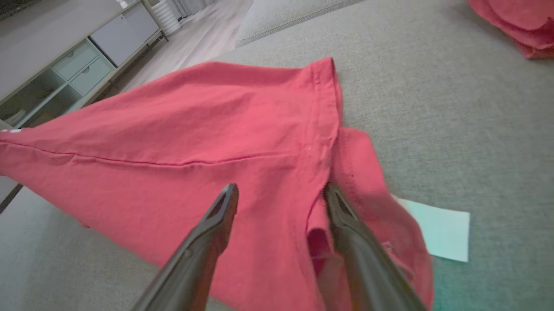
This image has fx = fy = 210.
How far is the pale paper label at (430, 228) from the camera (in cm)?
11.5
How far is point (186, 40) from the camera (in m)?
2.277
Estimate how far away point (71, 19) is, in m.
1.894
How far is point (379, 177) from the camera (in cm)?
11.7
